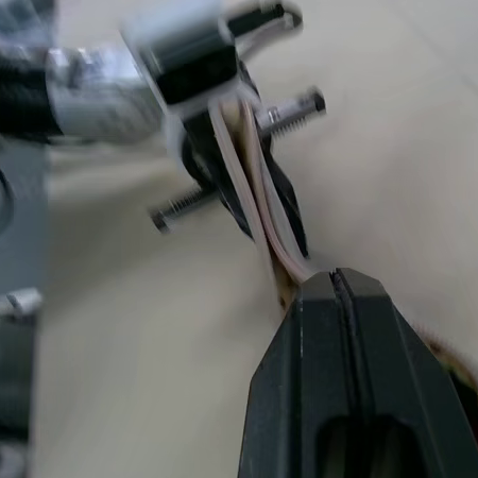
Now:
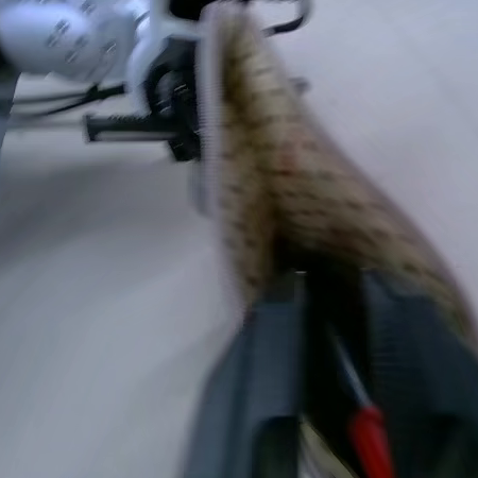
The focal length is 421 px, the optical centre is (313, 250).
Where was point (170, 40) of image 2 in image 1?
moved
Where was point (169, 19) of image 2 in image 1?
moved
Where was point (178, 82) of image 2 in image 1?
moved
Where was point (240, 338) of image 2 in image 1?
on the gripper
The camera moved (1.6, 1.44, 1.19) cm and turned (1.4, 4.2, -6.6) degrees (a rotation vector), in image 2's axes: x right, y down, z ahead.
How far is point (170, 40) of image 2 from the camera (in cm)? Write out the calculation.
Same point in image 1: it moved, so can't triangulate
Depth ~ 21.1 cm
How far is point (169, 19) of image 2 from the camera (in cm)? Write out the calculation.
Same point in image 1: it moved, so can't triangulate
Depth ~ 21.3 cm
